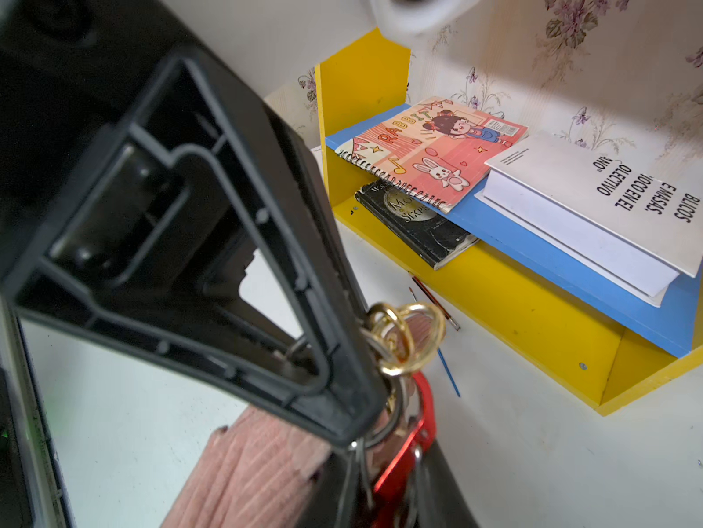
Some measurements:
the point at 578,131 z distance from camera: 0.453 m.
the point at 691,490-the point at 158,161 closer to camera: The point at 158,161.
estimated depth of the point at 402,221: 0.513 m.
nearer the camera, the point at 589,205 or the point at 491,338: The point at 589,205.
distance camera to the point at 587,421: 0.328 m.
